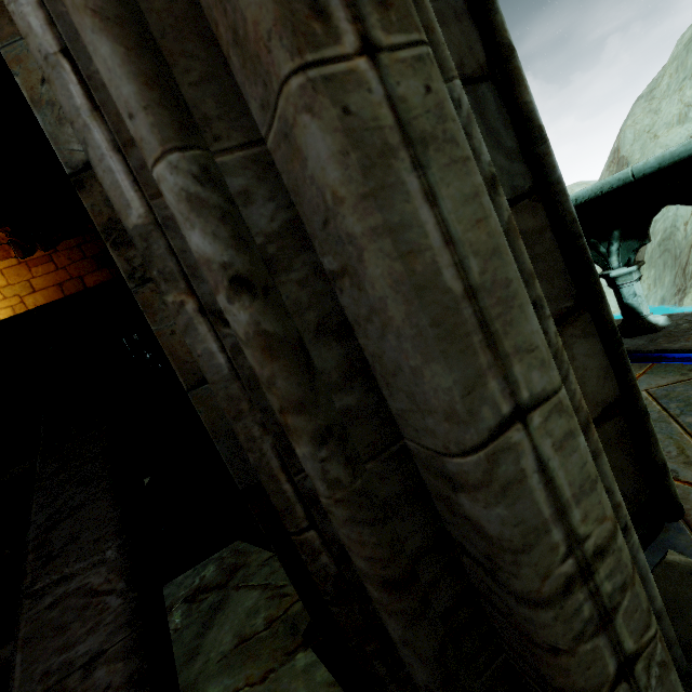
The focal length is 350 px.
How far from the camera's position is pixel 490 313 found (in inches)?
19.5

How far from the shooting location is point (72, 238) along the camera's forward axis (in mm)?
6645

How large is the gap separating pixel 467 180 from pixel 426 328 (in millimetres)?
223

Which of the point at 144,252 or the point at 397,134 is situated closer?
the point at 397,134

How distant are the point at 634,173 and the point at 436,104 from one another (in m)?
2.79

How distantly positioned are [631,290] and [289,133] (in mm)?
3413

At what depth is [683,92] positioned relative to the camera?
18.2 m

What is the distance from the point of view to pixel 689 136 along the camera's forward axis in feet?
57.6

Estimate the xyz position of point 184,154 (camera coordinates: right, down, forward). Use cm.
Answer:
(-22, -26, 48)

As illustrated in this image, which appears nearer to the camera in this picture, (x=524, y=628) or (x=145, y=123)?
(x=145, y=123)

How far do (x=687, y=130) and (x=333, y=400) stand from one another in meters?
26.9

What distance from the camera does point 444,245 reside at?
47 cm

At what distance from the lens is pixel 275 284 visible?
1.74 ft

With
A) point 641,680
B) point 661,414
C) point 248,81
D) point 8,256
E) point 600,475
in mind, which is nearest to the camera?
point 248,81

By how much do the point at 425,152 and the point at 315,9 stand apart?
212 millimetres

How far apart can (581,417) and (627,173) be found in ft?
8.58

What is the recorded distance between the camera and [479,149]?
2.15 ft

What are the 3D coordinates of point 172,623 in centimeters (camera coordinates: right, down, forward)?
(-112, 178, 223)

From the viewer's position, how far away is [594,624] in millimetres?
545

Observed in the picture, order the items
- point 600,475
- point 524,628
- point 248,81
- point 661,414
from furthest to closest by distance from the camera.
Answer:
point 661,414 > point 600,475 > point 524,628 > point 248,81

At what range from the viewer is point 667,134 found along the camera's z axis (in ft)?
60.2

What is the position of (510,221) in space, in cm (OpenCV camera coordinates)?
(32, -24, 68)

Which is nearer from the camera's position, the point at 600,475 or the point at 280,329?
the point at 280,329
